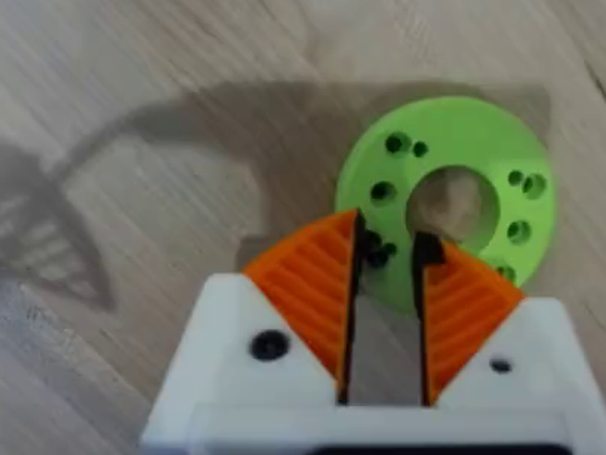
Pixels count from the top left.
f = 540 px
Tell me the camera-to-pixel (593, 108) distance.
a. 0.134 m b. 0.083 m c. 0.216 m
c. 0.216 m
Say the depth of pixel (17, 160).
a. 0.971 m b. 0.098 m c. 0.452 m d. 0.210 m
d. 0.210 m
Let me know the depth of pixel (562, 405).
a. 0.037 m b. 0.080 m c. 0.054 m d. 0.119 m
d. 0.119 m
